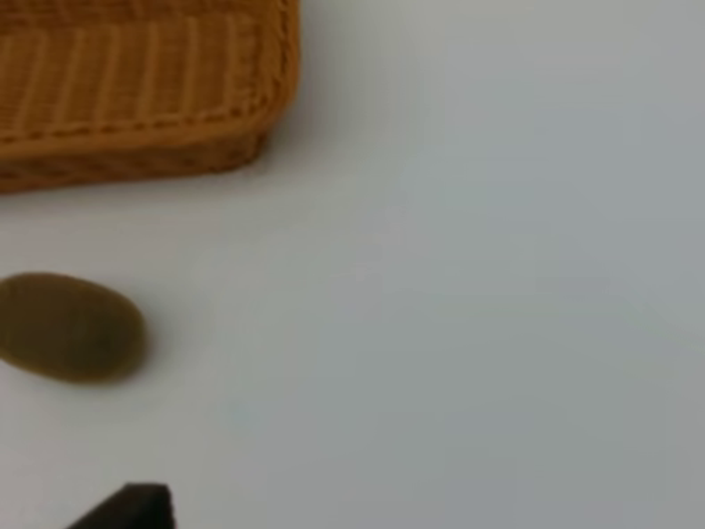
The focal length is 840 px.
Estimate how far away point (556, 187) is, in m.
0.475
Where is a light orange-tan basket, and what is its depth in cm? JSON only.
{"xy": [143, 71], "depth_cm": 52.9}
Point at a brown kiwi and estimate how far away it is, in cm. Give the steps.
Position in the image: (70, 329)
Edge pixels: (73, 277), (73, 380)
Size in pixels = 380 - 277 = 103 px
Physical size ~ 4.8 cm
Depth = focal length * physical size / size in pixels = 840 * 4.8 / 103 = 39.1 cm
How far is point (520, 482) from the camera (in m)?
0.381
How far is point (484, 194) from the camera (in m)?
0.474
